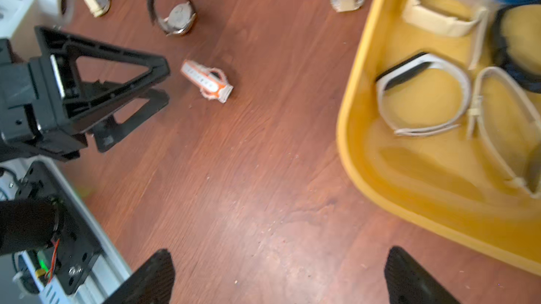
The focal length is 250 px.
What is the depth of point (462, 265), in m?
0.19
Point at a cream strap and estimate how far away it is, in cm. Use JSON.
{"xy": [424, 60], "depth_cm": 20.4}
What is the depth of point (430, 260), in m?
0.20
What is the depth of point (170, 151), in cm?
30.6
